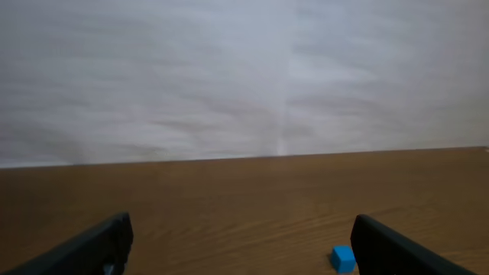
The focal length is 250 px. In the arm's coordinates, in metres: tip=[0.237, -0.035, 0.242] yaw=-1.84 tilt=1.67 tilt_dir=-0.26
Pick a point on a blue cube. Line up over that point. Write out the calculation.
Blue cube: pixel (343, 258)
Spot straight below the gripper: below the image
Offset right in the image ≈ 0.152 m
Offset up in the image ≈ 0.210 m
Image right, in the arm's axes = (cos(yaw), sin(yaw)) = (cos(-1.84), sin(-1.84)) = (-0.266, -0.964)
Image up, in the arm's axes = (-sin(yaw), cos(yaw)) = (0.964, -0.266)
Move = offset right · image right + offset up · image up = 0.152 · (-0.266, -0.964) + 0.210 · (0.964, -0.266) = (0.162, -0.202) m
Target = tip + move = (0.237, -0.035) + (0.162, -0.202) = (0.399, -0.237) m
Distance to move = √(0.162² + (-0.202)²) = 0.259 m
Lined up before the move (within 0.02 m)? 0.259 ≥ 0.02, so no
